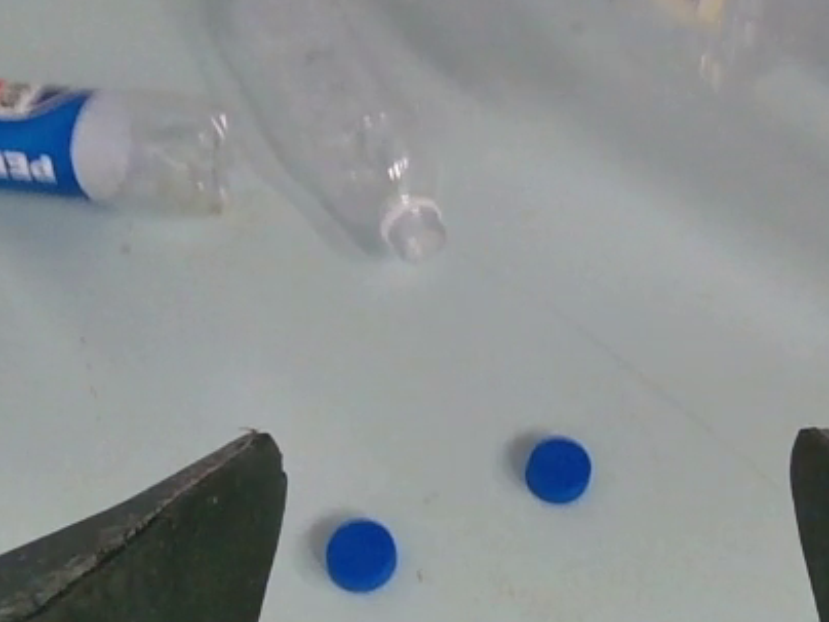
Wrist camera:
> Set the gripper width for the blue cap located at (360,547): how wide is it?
It measures about 0.029 m.
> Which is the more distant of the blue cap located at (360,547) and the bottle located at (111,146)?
It would be the bottle.
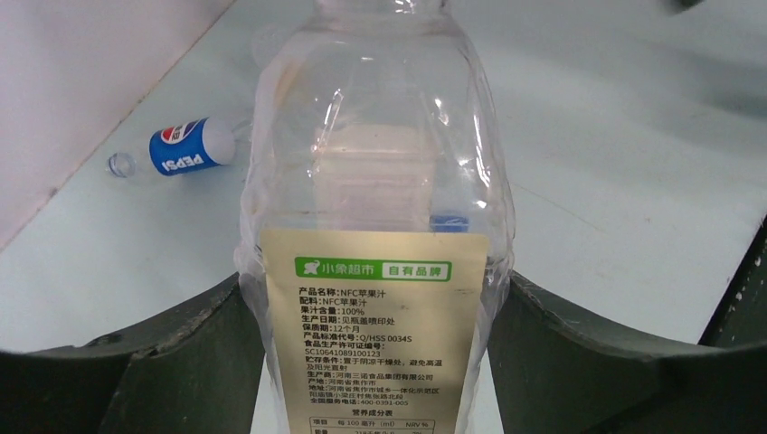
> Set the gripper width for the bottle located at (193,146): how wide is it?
It measures about 0.054 m.
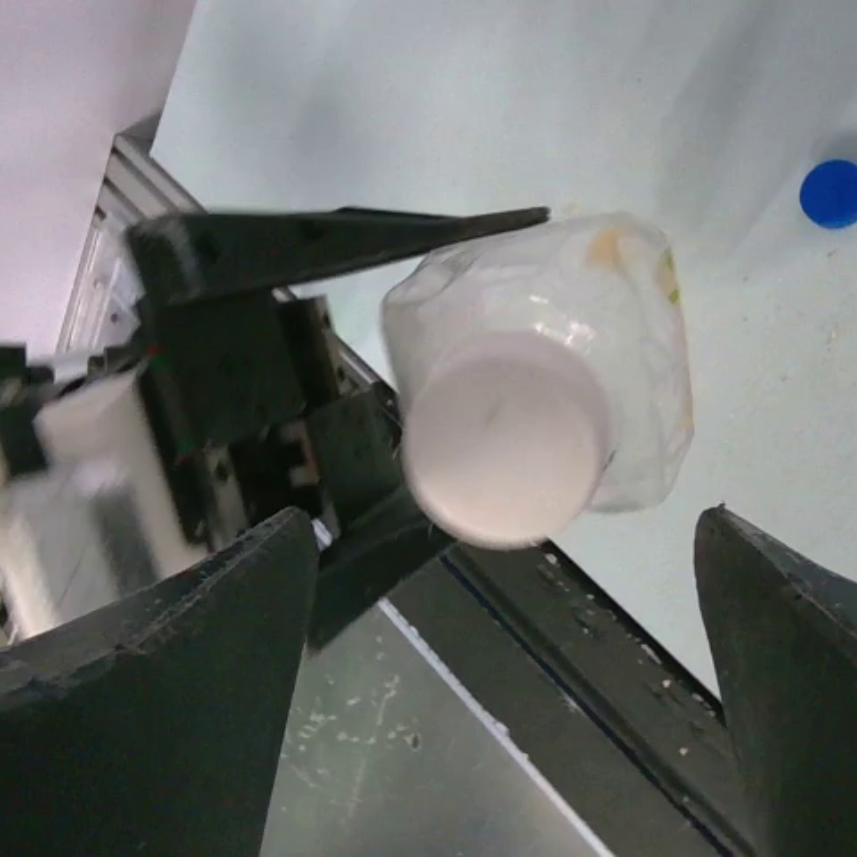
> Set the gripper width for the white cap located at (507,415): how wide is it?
It measures about 0.040 m.
